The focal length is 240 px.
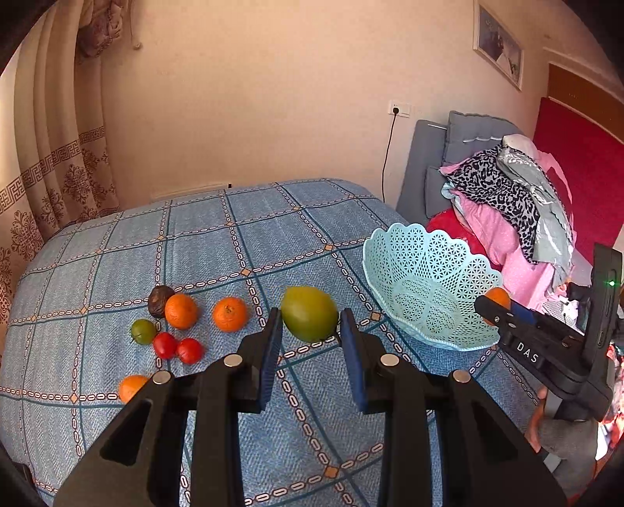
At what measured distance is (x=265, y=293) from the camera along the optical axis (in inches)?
11.56

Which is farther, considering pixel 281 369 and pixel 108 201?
pixel 108 201

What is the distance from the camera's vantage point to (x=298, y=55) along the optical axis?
821 millimetres

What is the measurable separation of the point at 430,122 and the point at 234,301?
5.280 feet

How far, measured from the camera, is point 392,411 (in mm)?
52

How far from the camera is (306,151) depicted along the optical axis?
3.824 feet

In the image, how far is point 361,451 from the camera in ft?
0.520

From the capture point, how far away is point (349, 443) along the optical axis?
0.165 meters

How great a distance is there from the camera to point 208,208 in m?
0.444

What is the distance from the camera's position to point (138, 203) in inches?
37.42

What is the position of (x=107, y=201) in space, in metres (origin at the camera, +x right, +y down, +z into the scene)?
(-0.929, -0.249, 0.792)

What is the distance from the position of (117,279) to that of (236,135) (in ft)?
3.028

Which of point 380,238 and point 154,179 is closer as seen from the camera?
point 380,238

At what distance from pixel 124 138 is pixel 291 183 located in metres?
0.878

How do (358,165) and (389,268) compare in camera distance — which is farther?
(358,165)

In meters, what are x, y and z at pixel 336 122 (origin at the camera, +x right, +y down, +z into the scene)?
(0.145, -0.700, 1.114)

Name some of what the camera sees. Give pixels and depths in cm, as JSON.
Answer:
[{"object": "blue checked bedcover", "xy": [242, 234], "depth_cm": 38.0}, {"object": "green tomato", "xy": [143, 332], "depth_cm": 20.4}, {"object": "dark fruit", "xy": [160, 300], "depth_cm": 23.8}, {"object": "large green fruit", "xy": [309, 312], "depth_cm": 11.0}]

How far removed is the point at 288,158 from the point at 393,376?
1.217m
